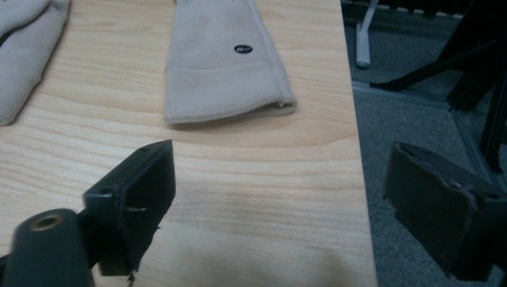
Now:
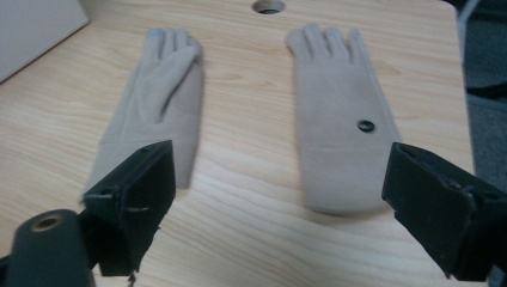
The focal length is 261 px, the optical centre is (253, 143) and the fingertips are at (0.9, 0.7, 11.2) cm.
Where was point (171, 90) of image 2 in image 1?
[12, 27]
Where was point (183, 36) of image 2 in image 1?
out of view
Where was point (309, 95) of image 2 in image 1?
[184, 28]
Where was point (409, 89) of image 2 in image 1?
[293, 28]
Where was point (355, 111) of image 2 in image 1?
[233, 39]
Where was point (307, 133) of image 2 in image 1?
[177, 58]
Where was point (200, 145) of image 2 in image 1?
[46, 82]
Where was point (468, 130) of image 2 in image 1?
[346, 55]
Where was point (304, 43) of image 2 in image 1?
out of view
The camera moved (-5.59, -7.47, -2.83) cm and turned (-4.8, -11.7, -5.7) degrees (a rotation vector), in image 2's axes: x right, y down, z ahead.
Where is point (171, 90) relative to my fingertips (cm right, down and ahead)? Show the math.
In image 1: (12, 27)
Lens distortion: small
With the camera's turn undone = (12, 27) rotated by (4.8, 11.7, 5.7) degrees = (100, 0)
Shift in y = 0 - 90 = -90 px
Pixels from centre = 0 - 143 = -143 px
Depth = (focal length * move down - pixels from centre * move ahead) / shift = (261 * (-7.47) - (-143) * (-2.83)) / (-90) = (-1949.67 - 404.69) / (-90) = -2354.36 / (-90) = 26.2 cm
Right of the camera = (x - centre x) * depth / focal length = (171 - 253) * 26.2 / 261 = -8.2 cm
Down from the camera = (y - centre y) * depth / focal length = (90 - 143) * 26.2 / 261 = -5.3 cm
Offset = (right, down, depth) - fingertips = (-8.2, -5.3, 26.2) - (0.9, 0.7, 11.2) = (-9.1, -6.0, 15.0) cm
If I closed now, would that point be between the fingertips? no
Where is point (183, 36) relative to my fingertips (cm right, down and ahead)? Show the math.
In image 1: out of view, so can't triangulate
Depth ≈ 31.8 cm
Right of the camera = (x - centre x) * depth / focal length = (183 - 253) * 31.8 / 261 = -8.5 cm
Down from the camera = (y - centre y) * depth / focal length = (36 - 143) * 31.8 / 261 = -13.0 cm
Offset = (right, down, depth) - fingertips = (-8.5, -13.0, 31.8) - (0.9, 0.7, 11.2) = (-9.4, -13.7, 20.6) cm
If I closed now, would that point be between the fingertips? no
